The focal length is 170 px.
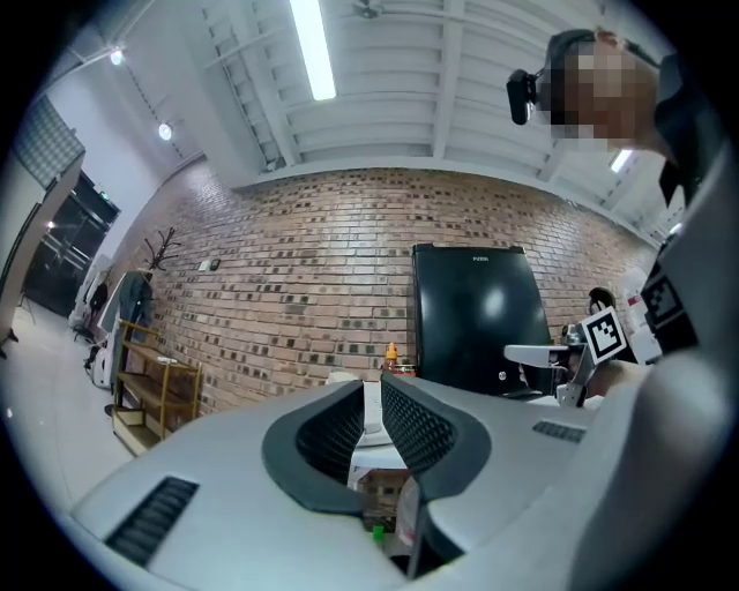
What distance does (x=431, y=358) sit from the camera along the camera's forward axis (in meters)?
0.406

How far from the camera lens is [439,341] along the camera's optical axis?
0.420 meters

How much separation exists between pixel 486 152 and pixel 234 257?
8.659ft

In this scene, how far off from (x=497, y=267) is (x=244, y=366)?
1214mm

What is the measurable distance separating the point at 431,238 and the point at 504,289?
0.673 meters

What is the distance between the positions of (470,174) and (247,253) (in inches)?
78.88

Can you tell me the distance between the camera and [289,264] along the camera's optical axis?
1.012 metres

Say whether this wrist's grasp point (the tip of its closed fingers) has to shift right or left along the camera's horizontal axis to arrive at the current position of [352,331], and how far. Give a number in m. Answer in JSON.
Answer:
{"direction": "left", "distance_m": 0.096}

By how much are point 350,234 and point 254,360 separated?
0.924 metres

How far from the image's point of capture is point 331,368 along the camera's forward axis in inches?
30.18

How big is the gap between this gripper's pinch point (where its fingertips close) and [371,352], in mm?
714

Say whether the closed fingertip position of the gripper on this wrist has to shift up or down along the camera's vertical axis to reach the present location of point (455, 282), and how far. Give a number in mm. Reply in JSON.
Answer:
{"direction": "up", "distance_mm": 86}

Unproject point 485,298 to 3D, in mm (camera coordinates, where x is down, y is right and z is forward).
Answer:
(14, 325, 443)

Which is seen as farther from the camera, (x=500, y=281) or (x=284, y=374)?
(x=284, y=374)

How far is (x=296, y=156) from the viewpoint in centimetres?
154.1

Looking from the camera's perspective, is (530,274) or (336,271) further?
(336,271)

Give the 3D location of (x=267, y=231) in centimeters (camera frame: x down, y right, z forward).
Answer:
(-46.4, -77.4, 115.1)

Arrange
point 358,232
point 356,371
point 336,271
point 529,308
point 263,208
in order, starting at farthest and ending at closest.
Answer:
point 263,208 → point 358,232 → point 336,271 → point 356,371 → point 529,308

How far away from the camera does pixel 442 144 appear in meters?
1.312

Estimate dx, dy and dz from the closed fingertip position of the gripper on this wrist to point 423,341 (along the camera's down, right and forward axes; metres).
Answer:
(0.070, 0.126, 0.319)

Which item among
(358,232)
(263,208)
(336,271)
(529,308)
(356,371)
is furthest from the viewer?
(263,208)

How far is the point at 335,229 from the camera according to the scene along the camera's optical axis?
1108 mm

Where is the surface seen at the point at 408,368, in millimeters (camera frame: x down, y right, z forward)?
(190, 94, 412)

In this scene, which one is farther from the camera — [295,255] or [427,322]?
[295,255]

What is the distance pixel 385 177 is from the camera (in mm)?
1324

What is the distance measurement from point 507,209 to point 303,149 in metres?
2.131

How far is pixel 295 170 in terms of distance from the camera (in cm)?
149.3
